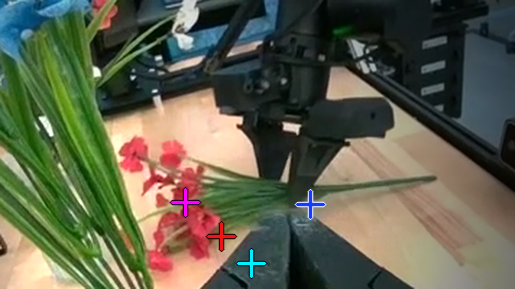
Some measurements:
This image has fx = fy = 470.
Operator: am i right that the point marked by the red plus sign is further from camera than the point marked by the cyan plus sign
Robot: yes
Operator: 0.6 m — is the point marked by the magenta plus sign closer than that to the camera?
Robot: yes
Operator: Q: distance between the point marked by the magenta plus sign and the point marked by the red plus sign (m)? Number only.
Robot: 0.047
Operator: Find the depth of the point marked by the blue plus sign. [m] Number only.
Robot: 0.475
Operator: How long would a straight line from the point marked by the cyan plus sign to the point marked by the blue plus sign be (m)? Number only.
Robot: 0.403
